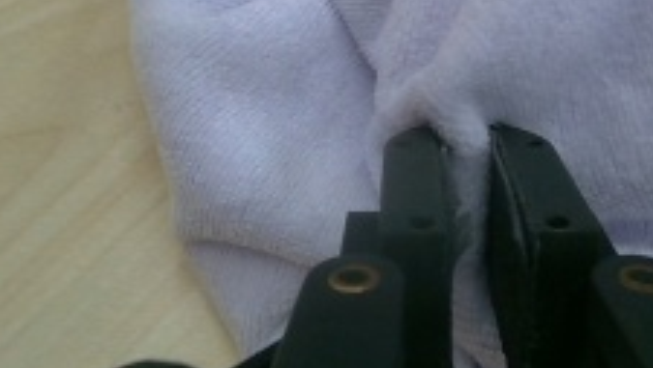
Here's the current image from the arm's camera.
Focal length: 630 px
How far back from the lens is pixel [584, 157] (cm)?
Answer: That's 10.4 cm.
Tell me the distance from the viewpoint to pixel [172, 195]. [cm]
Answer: That's 12.8 cm.
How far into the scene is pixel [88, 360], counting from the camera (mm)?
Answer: 131 mm.
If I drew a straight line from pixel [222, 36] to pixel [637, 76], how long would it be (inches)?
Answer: Just about 3.3 in.
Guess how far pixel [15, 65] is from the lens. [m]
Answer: Its depth is about 0.156 m.
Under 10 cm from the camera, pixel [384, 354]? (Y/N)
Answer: Y.
